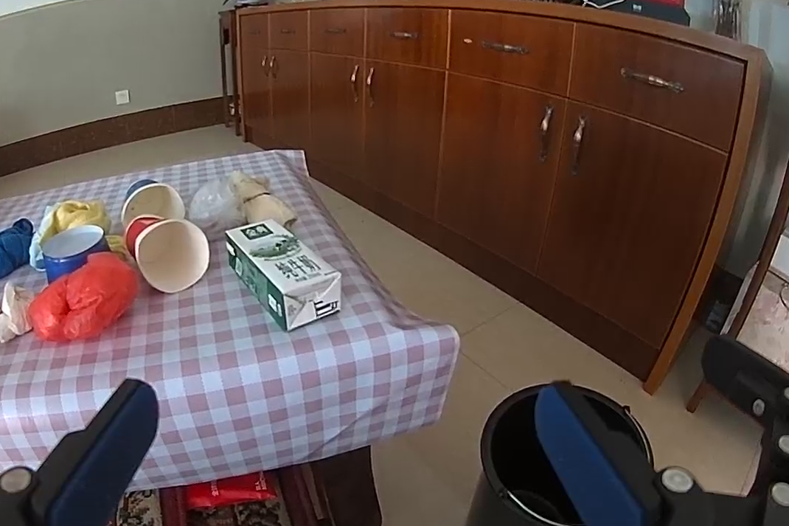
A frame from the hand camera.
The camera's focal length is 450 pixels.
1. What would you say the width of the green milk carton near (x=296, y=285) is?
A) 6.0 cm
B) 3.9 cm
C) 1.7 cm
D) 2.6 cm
A
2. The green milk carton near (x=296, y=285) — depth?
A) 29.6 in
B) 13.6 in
B
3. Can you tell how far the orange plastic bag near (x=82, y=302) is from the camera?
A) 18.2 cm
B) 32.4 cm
B
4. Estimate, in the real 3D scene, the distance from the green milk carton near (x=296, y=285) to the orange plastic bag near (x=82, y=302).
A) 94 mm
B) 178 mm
B
